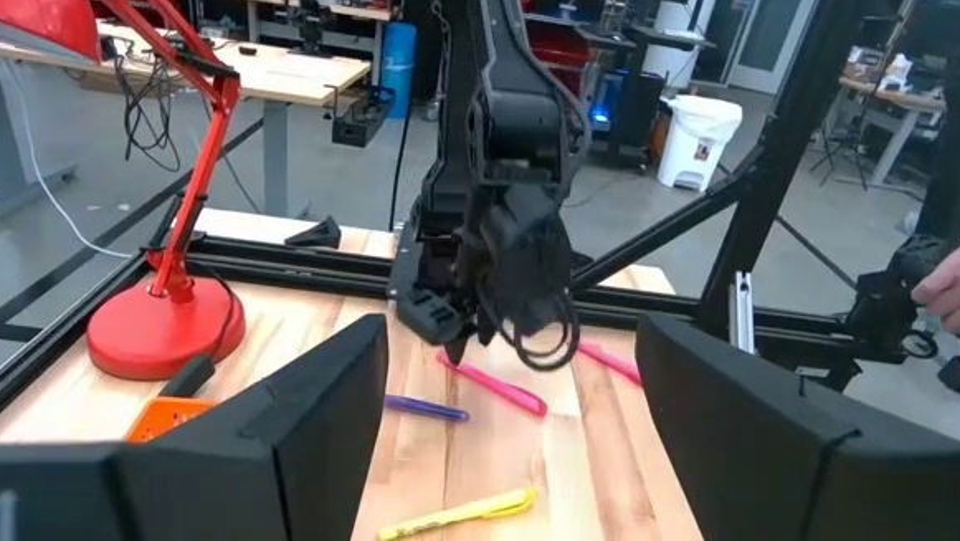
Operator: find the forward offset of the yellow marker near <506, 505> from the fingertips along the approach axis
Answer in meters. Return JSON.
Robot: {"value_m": 0.249}
